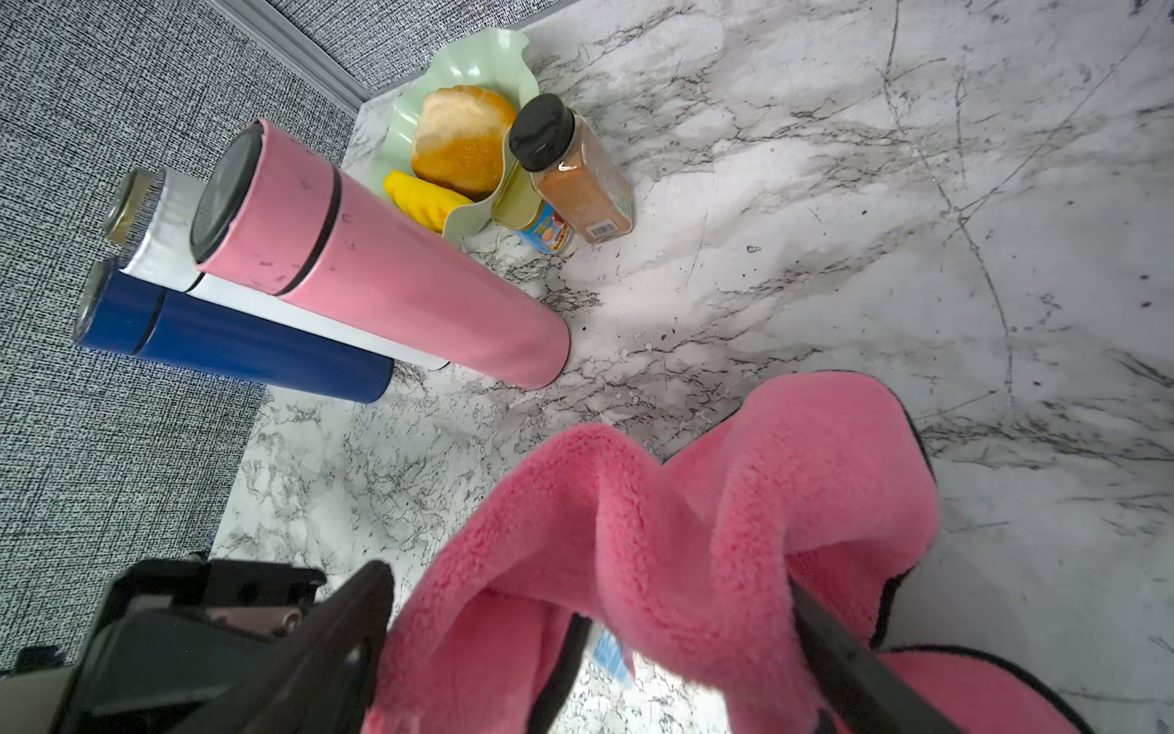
**What size is the spice jar at pixel (576, 177) along its longest edge? A rough figure will do.**
Approx. 11 cm

**How wide should I open the fingers to get around the spice jar at pixel (576, 177)? A rough figure will do.**
Approx. 5 cm

**Along the viewing direction, how far away is the spice jar at pixel (576, 177)? A rough figure will do.**
Approx. 27 cm

